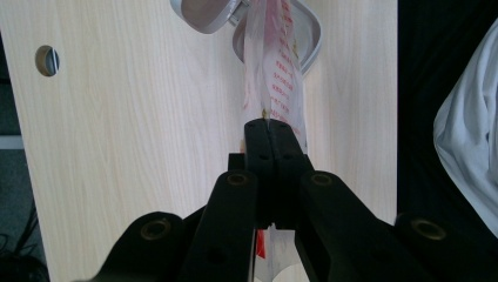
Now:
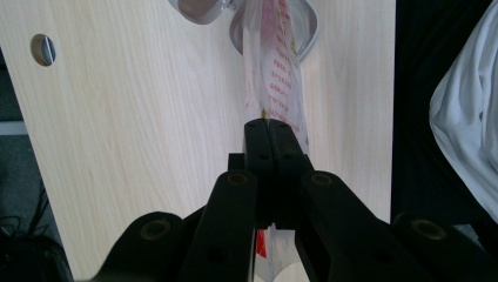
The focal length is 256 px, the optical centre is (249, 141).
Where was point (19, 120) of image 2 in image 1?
[18, 134]
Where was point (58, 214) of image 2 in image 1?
[45, 230]
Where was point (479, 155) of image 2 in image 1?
[488, 178]
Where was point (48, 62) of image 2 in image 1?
[51, 73]
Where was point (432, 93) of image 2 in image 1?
[436, 114]
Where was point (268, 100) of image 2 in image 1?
[269, 100]
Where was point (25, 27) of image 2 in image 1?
[31, 38]
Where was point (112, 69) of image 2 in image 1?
[113, 81]
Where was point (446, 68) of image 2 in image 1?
[449, 90]
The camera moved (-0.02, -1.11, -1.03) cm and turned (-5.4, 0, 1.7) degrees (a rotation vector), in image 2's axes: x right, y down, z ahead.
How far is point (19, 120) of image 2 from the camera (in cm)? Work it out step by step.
In image 1: (18, 134)
Lens distortion: small
With the camera's turn undone = (18, 134) rotated by (5.4, 0, -1.7) degrees = (16, 117)
Shift in x = 16 - 19 = -3 px, too small to triangulate
Depth: about 122.2 cm
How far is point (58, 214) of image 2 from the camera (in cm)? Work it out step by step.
In image 1: (45, 230)
Lens distortion: small
With the camera's turn undone = (45, 230) rotated by (5.4, 0, -1.7) degrees = (53, 210)
Shift in x = 53 - 58 = -5 px, too small to triangulate
Depth: about 48.8 cm
